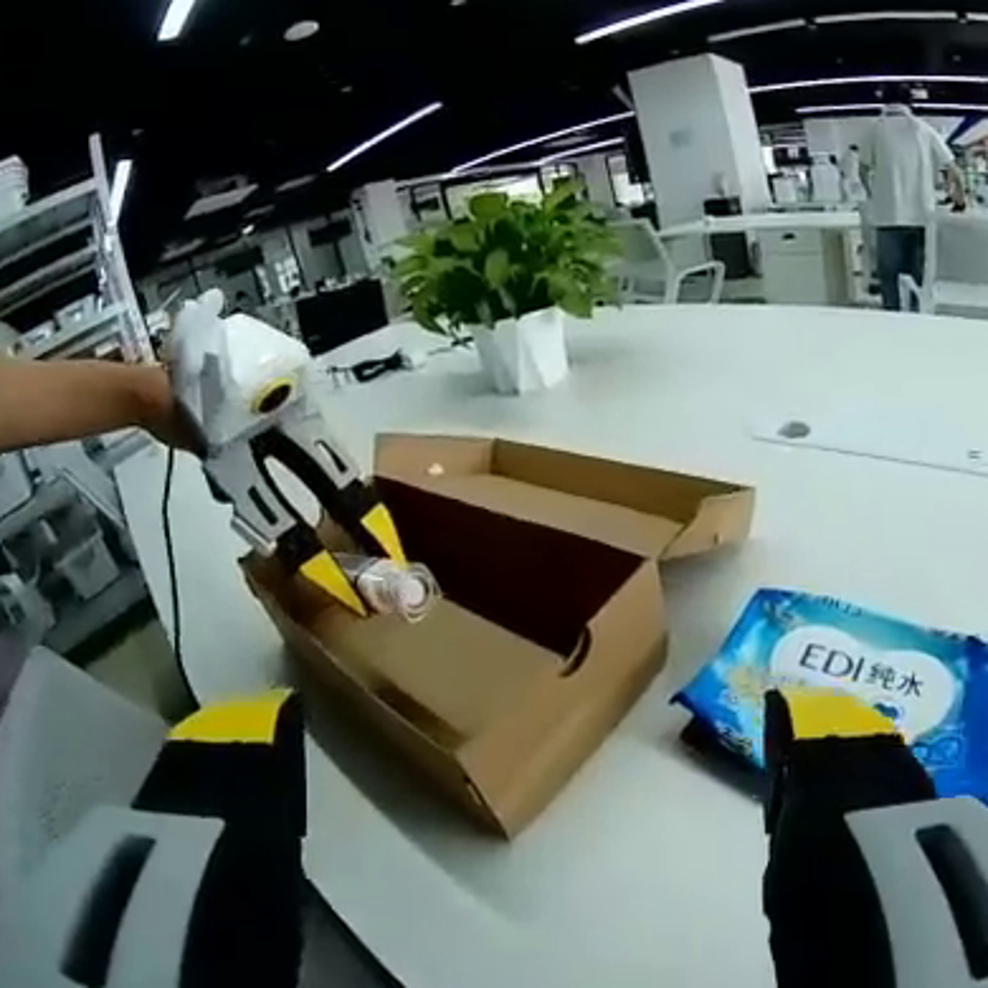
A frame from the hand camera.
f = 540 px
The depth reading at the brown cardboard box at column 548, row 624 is 37.7 cm.
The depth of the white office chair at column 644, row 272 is 303.1 cm.
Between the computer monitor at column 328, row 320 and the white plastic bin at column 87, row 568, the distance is 190.1 cm.
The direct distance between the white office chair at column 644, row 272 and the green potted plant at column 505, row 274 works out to 258.8 cm.
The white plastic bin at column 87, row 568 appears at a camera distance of 174.1 cm.
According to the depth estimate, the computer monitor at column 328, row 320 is 286.6 cm from the camera.
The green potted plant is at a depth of 71.2 cm.
